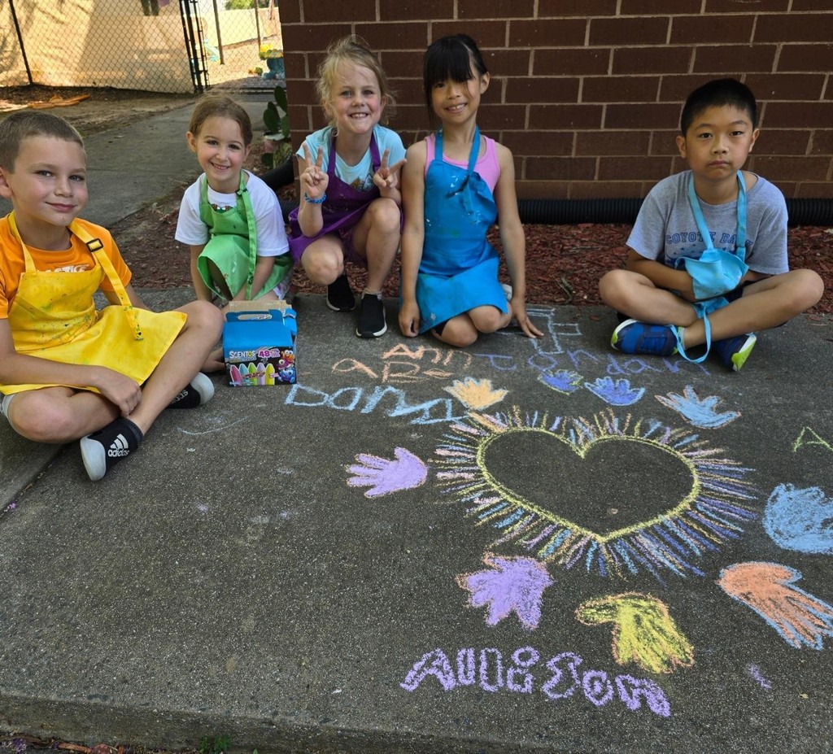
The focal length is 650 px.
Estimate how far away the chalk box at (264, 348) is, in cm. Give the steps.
Opposite edges: (259, 301), (259, 386)
True span ~ 32.9 cm
Span in pixels = 386 - 301 = 85 px
Depth = focal length * true span / span in pixels = 650 * 32.9 / 85 = 251.6 cm
